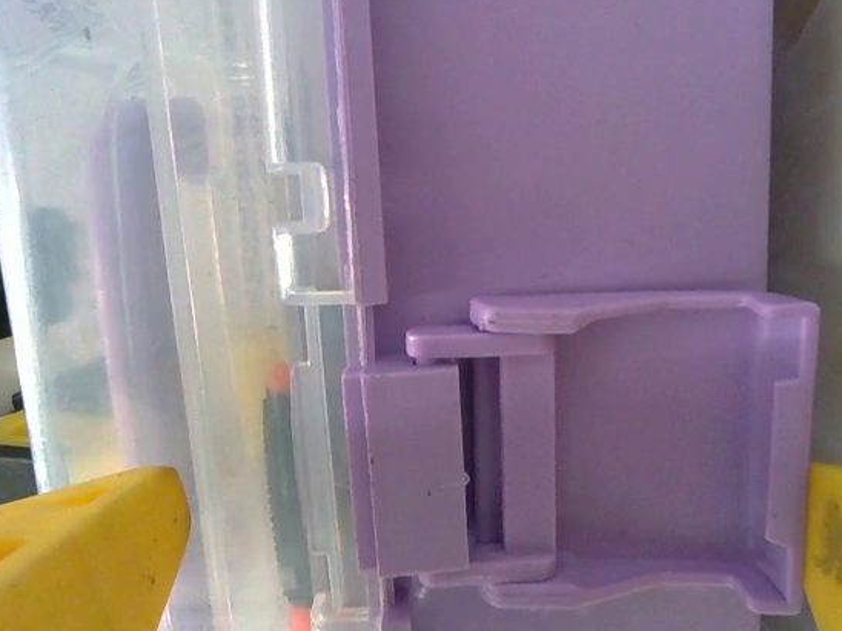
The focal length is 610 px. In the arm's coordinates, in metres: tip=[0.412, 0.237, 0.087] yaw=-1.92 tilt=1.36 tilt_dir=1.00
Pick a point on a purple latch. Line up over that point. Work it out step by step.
Purple latch: pixel (635, 449)
Going straight down, the gripper lands at: (485, 497)
Offset right in the picture ≈ 0.007 m
Offset up in the picture ≈ 0.009 m
Picture right, in the arm's axes = (cos(yaw), sin(yaw)) = (cos(-1.92), sin(-1.92)) = (-0.342, -0.940)
Picture up, in the arm's axes = (-sin(yaw), cos(yaw)) = (0.940, -0.342)
Move = offset right × picture right + offset up × picture up = 0.007 × (-0.342, -0.940) + 0.009 × (0.940, -0.342) = (0.006, -0.010) m
New position = tip + move = (0.412, 0.237) + (0.006, -0.010) = (0.418, 0.227) m
Length of the move = √(0.006² + (-0.010)²) = 0.012 m
Lined up before moving (within 0.02 m)? 0.012 < 0.02, so yes
